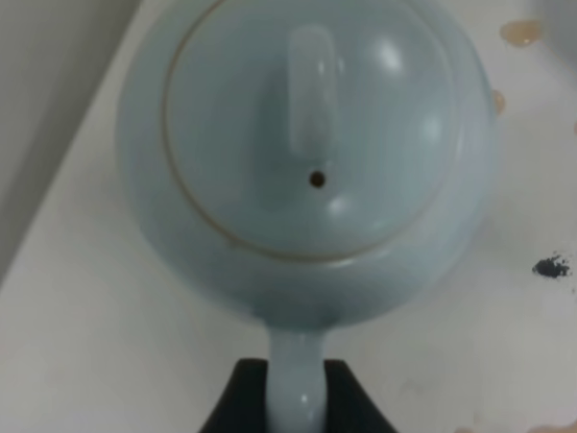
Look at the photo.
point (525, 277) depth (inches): 8.4
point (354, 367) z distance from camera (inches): 9.0
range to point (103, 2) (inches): 11.2
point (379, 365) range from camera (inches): 8.9
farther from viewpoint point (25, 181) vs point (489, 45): point (25, 181)
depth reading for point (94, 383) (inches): 10.4
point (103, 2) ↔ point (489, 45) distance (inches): 6.6
